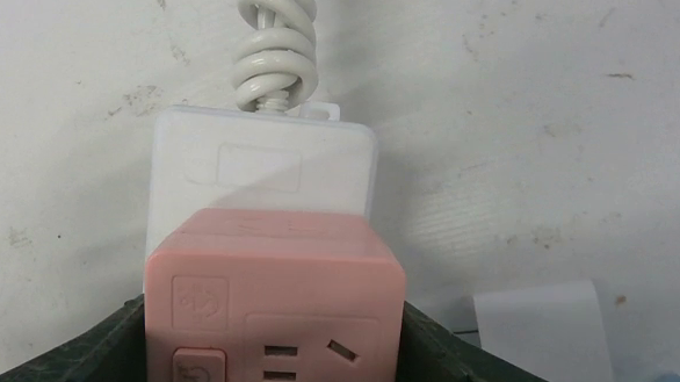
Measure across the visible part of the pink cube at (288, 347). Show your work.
Physical size ≈ 5.6 cm
Endpoints: (147, 341), (397, 352)
Apparent size = √((397 - 147)² + (352 - 341)²) = 250 px
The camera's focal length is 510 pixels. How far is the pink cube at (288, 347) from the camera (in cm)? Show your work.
Depth = focal length · physical size / apparent size = 510 · 5.6 / 250 = 11.4 cm
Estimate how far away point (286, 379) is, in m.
0.11
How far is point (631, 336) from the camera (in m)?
0.20
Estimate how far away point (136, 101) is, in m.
0.28
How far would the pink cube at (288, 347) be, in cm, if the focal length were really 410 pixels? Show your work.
Depth = focal length · physical size / apparent size = 410 · 5.6 / 250 = 9.2 cm
